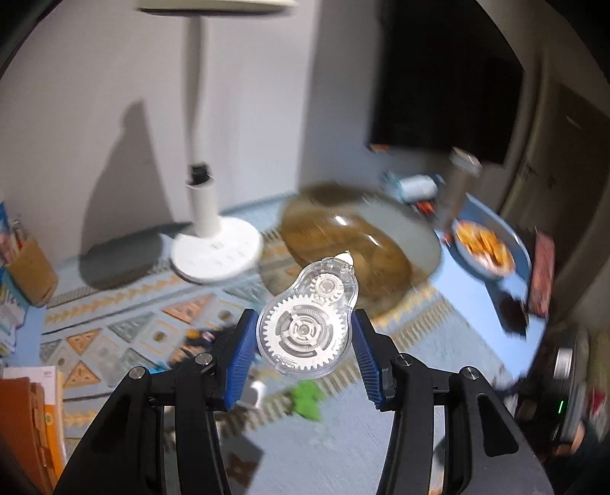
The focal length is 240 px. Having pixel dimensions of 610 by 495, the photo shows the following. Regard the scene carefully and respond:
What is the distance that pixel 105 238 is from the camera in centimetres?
34.6

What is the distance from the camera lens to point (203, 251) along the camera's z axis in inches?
14.20

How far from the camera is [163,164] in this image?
33.6 cm

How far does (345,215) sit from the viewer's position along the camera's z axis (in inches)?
18.55

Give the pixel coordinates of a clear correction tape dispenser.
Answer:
(307, 318)

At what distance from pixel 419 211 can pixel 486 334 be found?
37.2cm

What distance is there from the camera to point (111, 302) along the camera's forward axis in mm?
278

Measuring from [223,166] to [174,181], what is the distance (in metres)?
0.10

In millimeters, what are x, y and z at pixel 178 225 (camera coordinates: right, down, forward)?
(-249, -58, 421)

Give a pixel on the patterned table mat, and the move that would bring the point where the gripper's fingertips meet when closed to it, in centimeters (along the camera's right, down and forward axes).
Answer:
(126, 326), offset (-25.2, 6.9, 12.4)

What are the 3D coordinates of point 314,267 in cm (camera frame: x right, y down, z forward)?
(0.7, 0.8, 14.1)

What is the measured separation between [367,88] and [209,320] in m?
0.54

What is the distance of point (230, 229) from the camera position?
1.331ft

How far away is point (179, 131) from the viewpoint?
0.32 meters

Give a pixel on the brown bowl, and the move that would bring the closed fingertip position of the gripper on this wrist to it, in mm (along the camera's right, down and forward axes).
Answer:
[357,244], offset (101, -54, 296)

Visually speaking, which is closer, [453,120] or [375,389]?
[375,389]

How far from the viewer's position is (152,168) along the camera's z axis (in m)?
0.33

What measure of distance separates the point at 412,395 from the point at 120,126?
0.46 meters

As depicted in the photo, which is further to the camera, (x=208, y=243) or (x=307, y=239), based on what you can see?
(x=307, y=239)

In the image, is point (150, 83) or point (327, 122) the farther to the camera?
point (327, 122)
